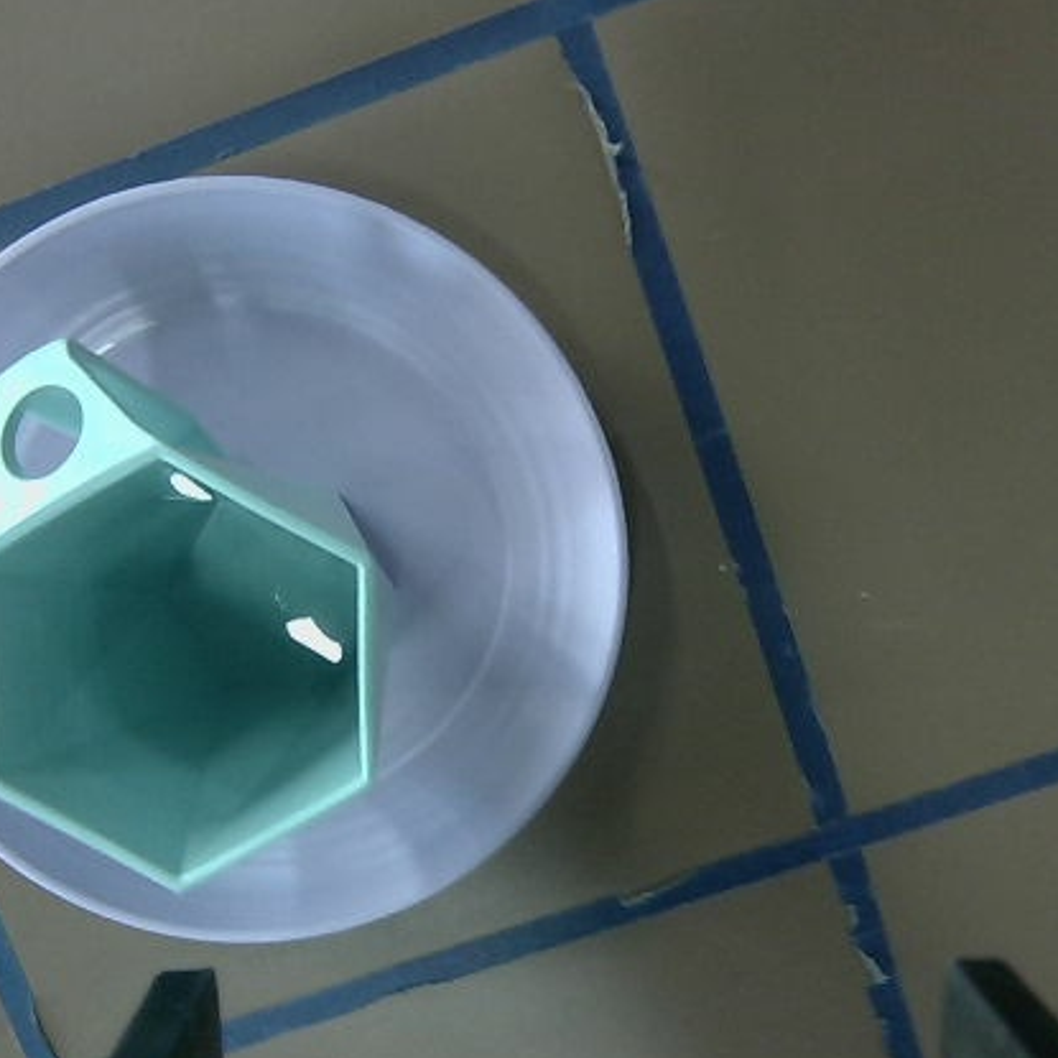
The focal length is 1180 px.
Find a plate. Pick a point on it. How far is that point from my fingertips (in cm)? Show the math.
Where the fingertips would meet: at (572, 992), depth ≈ 16.0 cm
Plate: at (353, 358), depth ≈ 31.8 cm
Forward = object depth - fingertip depth = 31.8 - 16.0 = 15.8 cm
Right of the fingertips ≈ -4.7 cm
Down from the fingertips ≈ -11.4 cm
Total distance = √(forward² + right² + down²) = √(15.8² + (-4.7)² + (-11.4)²) = 20.0 cm
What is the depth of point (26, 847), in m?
0.317
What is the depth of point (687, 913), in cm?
34.1
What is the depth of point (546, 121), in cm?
31.1
